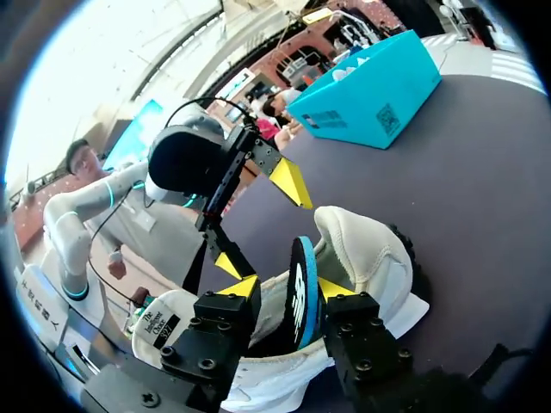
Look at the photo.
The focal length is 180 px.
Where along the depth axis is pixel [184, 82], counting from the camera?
Roughly 4087 millimeters.
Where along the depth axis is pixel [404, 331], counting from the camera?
Roughly 103 millimeters.
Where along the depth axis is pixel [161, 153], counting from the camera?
Roughly 139 millimeters.
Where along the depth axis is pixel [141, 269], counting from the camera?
Roughly 2159 millimeters.
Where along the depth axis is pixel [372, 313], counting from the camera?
Roughly 70 millimeters.
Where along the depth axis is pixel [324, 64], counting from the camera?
Roughly 4536 millimeters.
